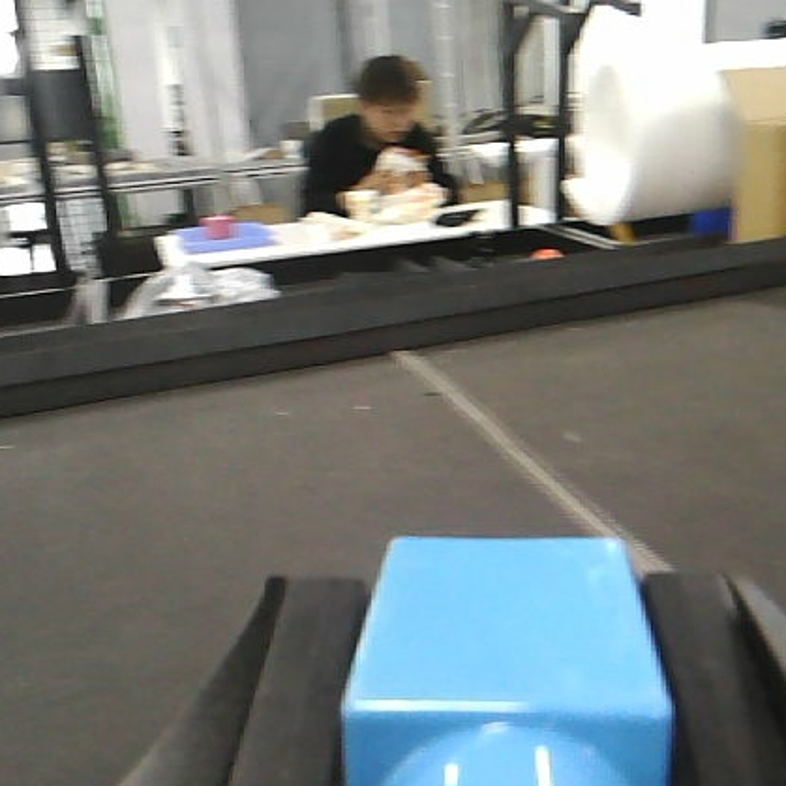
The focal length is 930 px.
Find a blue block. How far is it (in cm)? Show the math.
Position in the image: (509, 715)
Edge pixels: (344, 704), (670, 704)
Apparent size = 670 − 344 = 326 px
Actual size ≈ 2.9 cm
Distance = focal length × actual size / apparent size = 930 × 2.9 / 326 = 8.3 cm
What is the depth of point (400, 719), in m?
0.081
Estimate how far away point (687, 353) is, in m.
1.256
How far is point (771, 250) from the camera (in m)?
1.529
